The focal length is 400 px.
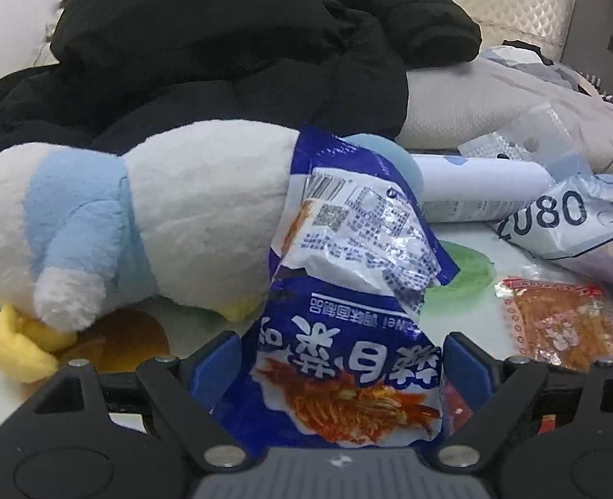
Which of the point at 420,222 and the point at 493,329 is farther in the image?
the point at 493,329

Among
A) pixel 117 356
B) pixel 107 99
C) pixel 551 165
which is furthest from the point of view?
pixel 551 165

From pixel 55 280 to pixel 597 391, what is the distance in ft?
0.614

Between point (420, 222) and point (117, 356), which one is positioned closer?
point (420, 222)

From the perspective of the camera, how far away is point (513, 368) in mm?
93

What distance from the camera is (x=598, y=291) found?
0.249 m

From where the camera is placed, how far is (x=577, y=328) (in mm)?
223

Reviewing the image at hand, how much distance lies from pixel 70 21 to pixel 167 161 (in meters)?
0.364

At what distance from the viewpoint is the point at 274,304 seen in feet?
0.491

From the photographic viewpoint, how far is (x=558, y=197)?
283mm

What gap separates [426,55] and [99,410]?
527 millimetres

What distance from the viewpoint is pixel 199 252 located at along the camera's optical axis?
0.168 m

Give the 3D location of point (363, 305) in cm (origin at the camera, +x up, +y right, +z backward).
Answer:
(-2.0, 2.0, -13.8)

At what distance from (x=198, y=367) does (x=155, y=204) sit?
3.44 inches

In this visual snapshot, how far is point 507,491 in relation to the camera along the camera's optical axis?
0.150 ft

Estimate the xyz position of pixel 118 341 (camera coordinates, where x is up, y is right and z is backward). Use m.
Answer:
(-0.052, -0.108, -0.204)

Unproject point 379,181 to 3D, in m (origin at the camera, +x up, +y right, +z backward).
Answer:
(0.030, 0.031, -0.168)

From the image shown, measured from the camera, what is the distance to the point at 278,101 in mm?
356

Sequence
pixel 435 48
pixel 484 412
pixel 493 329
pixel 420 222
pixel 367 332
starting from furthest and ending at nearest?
pixel 435 48
pixel 493 329
pixel 420 222
pixel 367 332
pixel 484 412

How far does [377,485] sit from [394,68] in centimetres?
48.5

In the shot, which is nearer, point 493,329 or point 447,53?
point 493,329

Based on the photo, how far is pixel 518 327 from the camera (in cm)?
23.1

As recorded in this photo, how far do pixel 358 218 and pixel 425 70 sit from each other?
408mm
